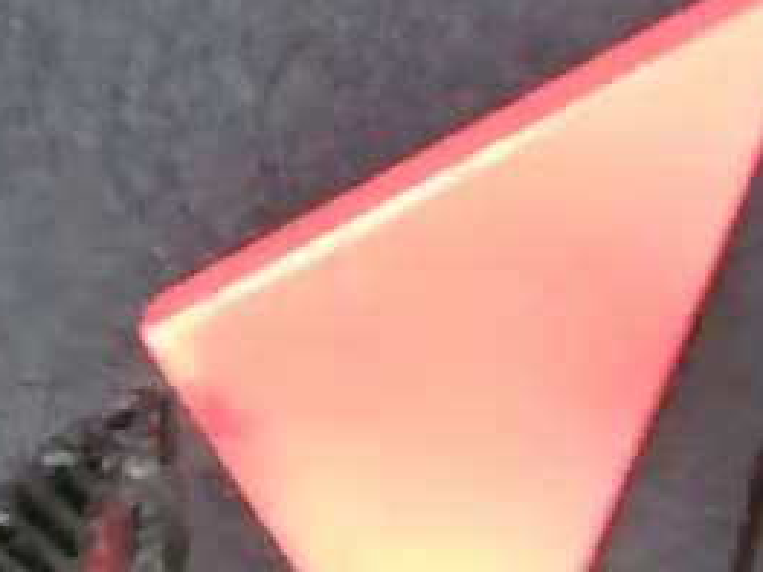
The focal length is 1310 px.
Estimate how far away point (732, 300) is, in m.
0.132
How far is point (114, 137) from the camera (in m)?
0.126
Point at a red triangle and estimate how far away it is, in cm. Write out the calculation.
Location: (425, 370)
Edges: (267, 236), (658, 400)
Span in the image = sqrt((658 - 267)**2 + (400 - 236)**2) = 424 px
Actual span ~ 4.2 cm
Distance from the camera = focal length * actual span / span in the image = 1310 * 4.2 / 424 = 13.0 cm
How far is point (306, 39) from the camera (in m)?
0.123
